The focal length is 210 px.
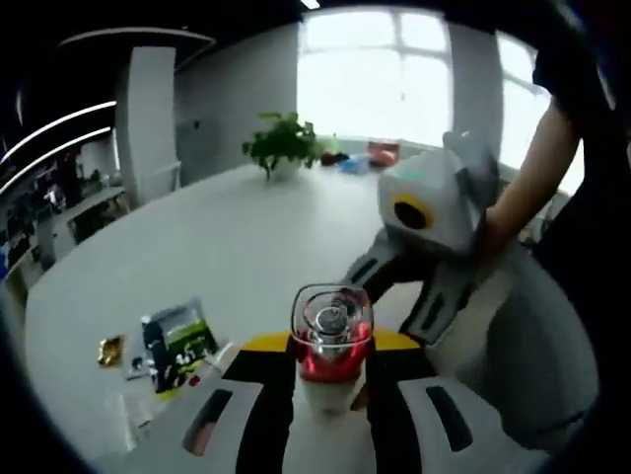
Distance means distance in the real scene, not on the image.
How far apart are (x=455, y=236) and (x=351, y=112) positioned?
95.64 inches

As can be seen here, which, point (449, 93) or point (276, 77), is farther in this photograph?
point (276, 77)

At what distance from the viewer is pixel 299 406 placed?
0.568 ft

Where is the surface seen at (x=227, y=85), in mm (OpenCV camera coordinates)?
(-1340, -2163, 2218)

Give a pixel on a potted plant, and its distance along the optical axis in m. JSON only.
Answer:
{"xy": [284, 142], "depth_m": 0.853}

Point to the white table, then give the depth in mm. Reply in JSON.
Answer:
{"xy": [227, 247], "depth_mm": 455}

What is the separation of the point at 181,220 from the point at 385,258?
672mm

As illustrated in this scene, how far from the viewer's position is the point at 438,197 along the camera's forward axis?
0.103 m

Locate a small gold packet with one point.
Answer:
[110,351]

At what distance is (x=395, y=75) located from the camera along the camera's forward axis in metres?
1.699

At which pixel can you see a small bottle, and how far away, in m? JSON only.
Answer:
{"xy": [331, 341], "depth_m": 0.091}

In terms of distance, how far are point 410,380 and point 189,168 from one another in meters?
3.956

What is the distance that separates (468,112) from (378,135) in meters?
1.133

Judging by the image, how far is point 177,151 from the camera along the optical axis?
114.32 inches

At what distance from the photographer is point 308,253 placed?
17.29 inches

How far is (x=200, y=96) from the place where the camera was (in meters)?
2.368

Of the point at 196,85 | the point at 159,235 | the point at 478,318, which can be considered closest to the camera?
the point at 478,318

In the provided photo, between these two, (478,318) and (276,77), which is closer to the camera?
(478,318)

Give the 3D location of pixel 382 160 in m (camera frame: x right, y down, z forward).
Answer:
(0.399, -0.496, 1.271)

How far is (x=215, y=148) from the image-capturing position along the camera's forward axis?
273.9 centimetres

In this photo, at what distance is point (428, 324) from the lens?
120 millimetres
